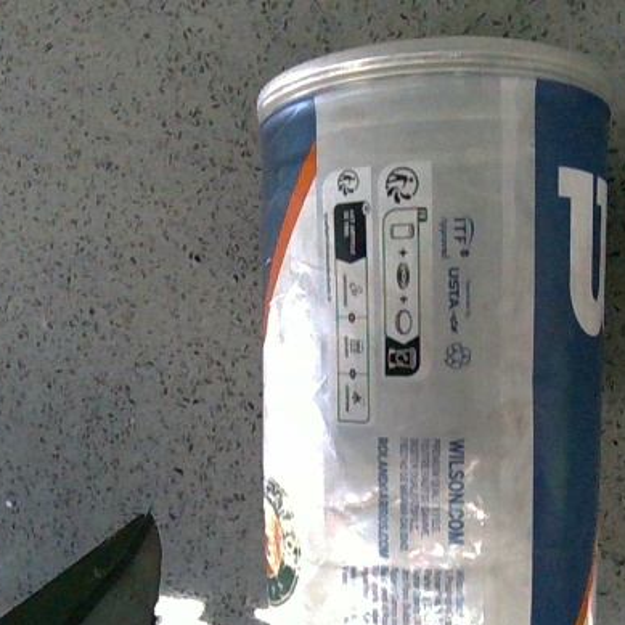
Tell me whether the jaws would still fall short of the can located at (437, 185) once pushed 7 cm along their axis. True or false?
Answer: false
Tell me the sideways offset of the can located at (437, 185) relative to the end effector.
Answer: right 0.4 cm
